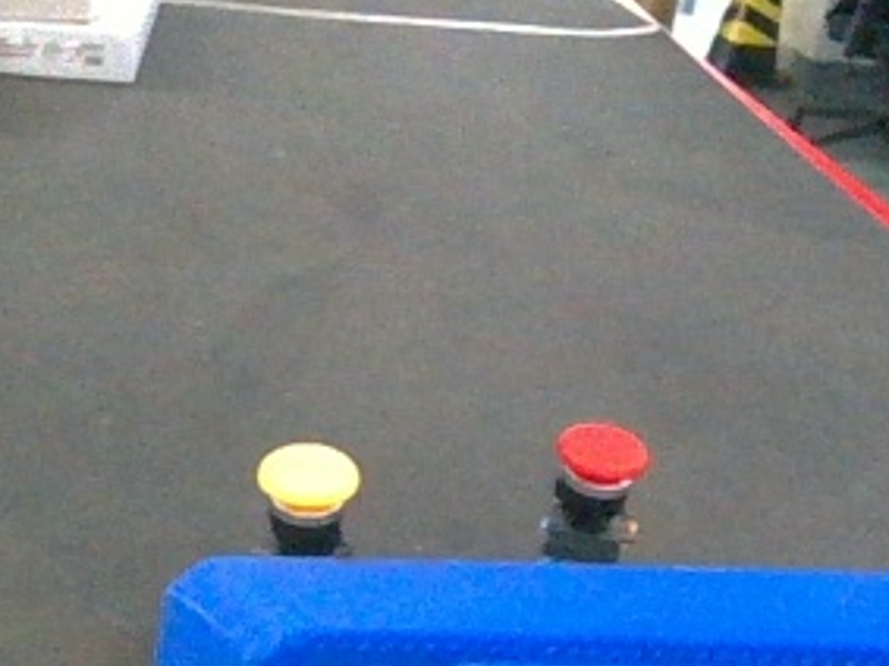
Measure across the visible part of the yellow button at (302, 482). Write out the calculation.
Physical span ≈ 3.8 cm
Edges: (259, 482), (359, 482)
Span in the image = 359 - 259 = 100 px
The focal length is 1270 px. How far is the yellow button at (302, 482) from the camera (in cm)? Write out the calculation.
Distance from the camera = focal length × physical span / span in the image = 1270 × 3.8 / 100 = 48.3 cm
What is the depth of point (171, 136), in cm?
103.2
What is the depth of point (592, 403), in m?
0.732
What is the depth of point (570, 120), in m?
1.185
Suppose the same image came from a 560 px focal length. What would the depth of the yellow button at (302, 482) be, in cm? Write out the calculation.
Distance from the camera = focal length × physical span / span in the image = 560 × 3.8 / 100 = 21.3 cm
